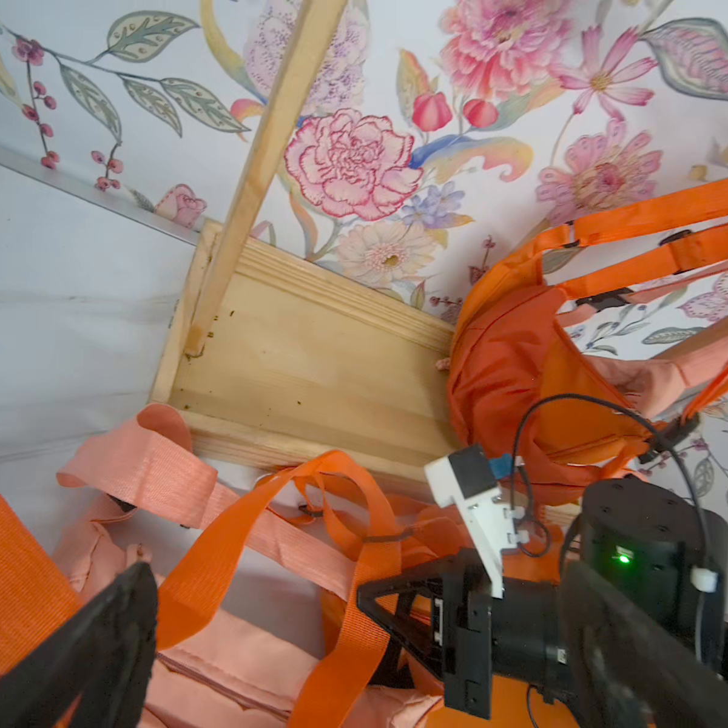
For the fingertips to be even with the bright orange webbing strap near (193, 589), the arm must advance 8.5 centimetres.
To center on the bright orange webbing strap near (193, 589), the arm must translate left.
